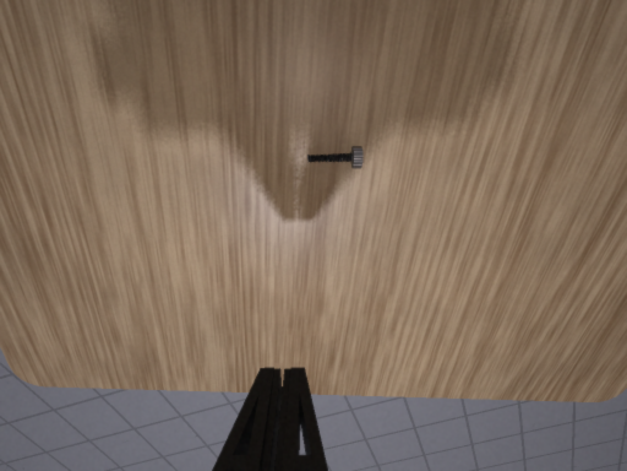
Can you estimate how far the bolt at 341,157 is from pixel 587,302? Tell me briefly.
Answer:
I'd say 0.171 meters.
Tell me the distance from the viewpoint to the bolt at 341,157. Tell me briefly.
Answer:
About 0.141 meters from the camera.
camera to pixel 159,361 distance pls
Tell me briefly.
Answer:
Looks like 0.204 meters.
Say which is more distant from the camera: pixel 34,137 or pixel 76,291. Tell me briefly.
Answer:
The more distant is pixel 76,291.
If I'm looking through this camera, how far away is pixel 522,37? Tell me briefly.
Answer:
Estimated at 0.128 meters.
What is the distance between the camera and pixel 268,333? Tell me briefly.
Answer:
Somewhere near 0.195 meters.
